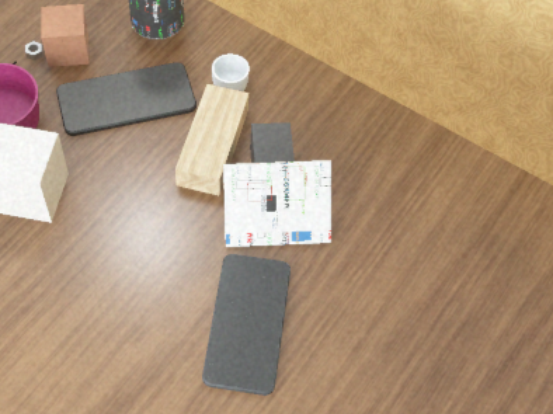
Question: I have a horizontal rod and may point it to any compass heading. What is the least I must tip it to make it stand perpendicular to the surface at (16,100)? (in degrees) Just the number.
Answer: 90

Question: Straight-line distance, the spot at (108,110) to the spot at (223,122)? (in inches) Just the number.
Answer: 5

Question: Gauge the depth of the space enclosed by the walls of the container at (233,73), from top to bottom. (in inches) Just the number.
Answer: 1

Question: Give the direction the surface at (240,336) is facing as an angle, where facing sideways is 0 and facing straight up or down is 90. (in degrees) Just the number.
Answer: 90

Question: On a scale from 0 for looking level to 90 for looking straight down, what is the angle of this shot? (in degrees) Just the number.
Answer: 57

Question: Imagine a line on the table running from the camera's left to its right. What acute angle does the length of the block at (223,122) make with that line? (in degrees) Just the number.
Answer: 76

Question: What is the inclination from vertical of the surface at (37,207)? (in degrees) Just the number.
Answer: 0

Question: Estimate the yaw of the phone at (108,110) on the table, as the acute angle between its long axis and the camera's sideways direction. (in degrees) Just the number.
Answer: 17

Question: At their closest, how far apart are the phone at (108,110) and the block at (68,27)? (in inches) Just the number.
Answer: 1

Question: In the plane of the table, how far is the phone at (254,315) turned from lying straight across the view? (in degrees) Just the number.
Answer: 83

